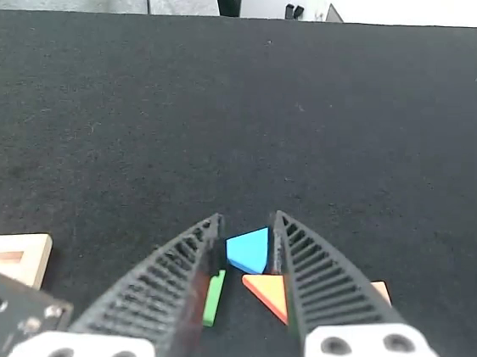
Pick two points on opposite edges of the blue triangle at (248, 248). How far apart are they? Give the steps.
True span ~ 2.2 cm
Edge pixels: (248, 232), (248, 273)
Span in pixels = 273 - 232 = 41 px
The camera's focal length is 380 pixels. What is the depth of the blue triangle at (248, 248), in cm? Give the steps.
Distance = focal length * true span / span in pixels = 380 * 2.2 / 41 = 20.4 cm
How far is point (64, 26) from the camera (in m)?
0.387
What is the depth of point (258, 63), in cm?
36.3
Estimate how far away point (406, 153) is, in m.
0.290
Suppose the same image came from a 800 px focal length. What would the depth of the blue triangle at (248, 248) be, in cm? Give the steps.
Distance = focal length * true span / span in pixels = 800 * 2.2 / 41 = 42.9 cm
